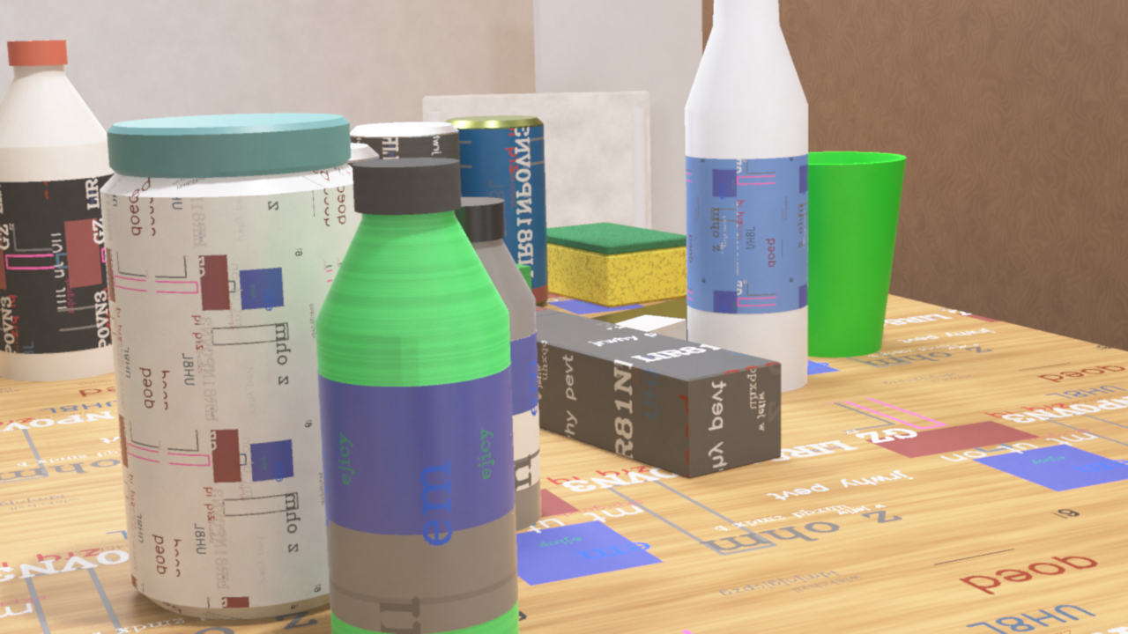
the box at [656, 395] z distance from camera ... 64 cm.
the spot at [890, 595] z distance from camera ... 50 cm.
the jar at [224, 351] z distance from camera ... 47 cm.
the cup at [850, 249] z distance from camera ... 84 cm.
the bottle at [51, 224] z distance from camera ... 83 cm.
the spot at [420, 513] z distance from camera ... 43 cm.
distance from camera to the spot at [182, 269] ... 47 cm.
